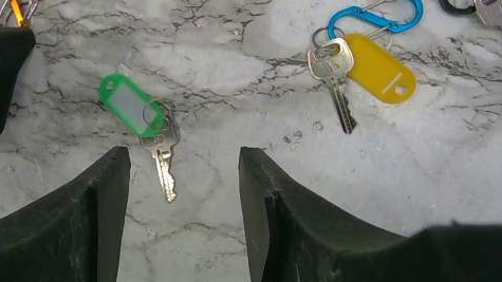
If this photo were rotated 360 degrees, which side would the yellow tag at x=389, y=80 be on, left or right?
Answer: Right.
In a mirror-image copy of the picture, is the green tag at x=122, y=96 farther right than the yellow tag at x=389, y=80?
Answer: Yes.
